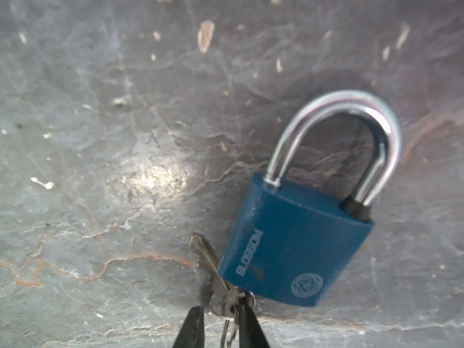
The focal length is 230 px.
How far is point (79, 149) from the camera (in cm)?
7.6
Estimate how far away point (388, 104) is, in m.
0.061
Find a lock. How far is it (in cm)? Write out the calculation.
Position in the image: (298, 236)
Opposite edges: (274, 299), (356, 90)
Size in the image = sqrt((356 - 274)**2 + (299 - 90)**2) = 225 px
True size ~ 6.2 cm
Distance from the camera = focal length * true size / size in the image = 230 * 6.2 / 225 = 6.3 cm
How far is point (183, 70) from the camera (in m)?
0.063
